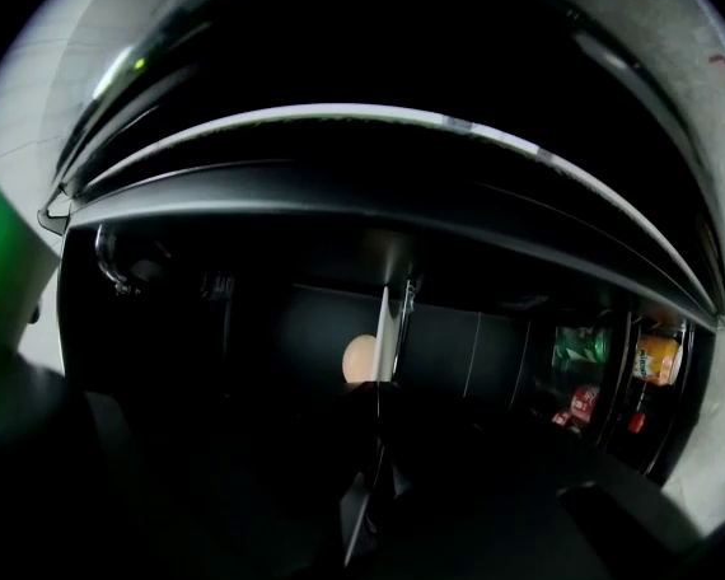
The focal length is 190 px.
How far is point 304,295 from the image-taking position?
334 millimetres

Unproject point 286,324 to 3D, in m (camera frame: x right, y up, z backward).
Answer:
(-0.138, -0.063, -0.338)

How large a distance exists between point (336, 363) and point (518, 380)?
1.136ft

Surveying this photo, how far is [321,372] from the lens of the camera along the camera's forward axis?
330mm

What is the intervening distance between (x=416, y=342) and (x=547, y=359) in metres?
0.29

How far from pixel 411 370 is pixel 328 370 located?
0.14m

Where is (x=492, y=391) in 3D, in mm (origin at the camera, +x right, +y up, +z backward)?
(235, -186, -283)

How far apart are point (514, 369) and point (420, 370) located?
0.19 metres

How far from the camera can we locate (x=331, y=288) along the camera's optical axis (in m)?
0.33

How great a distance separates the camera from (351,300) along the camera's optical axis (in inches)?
12.78

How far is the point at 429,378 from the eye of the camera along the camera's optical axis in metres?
0.29

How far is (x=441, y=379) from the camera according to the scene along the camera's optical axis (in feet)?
0.96

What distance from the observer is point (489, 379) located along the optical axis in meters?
0.28

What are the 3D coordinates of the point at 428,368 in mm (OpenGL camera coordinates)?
(107, -130, -295)

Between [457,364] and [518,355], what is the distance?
12.7 cm

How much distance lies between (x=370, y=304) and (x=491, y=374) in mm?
252

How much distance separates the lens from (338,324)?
32.6 cm

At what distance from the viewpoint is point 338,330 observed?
0.33m
